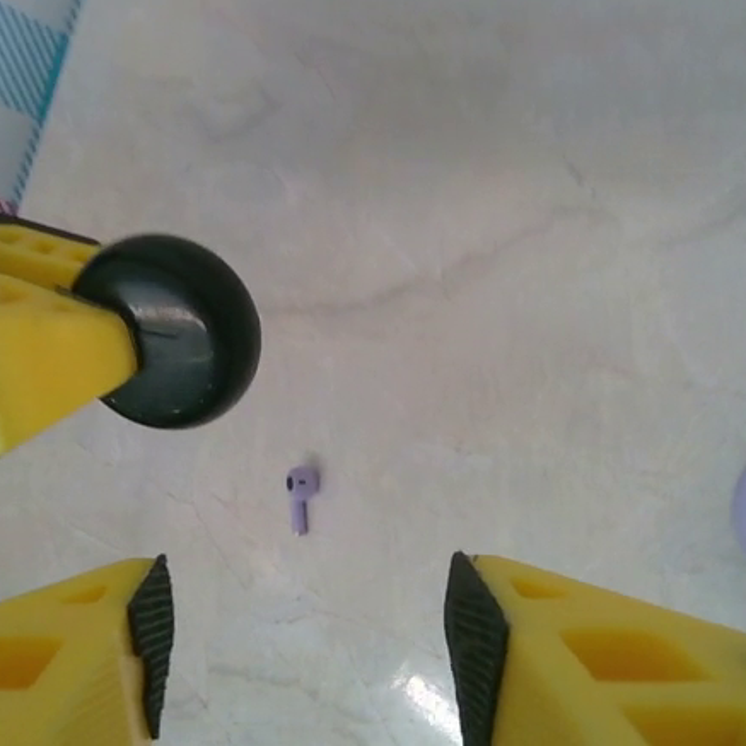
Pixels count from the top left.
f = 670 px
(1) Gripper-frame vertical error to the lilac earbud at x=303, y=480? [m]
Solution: Down: 0.12 meters
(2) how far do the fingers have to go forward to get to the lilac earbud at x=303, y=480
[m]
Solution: Roughly 0.18 meters
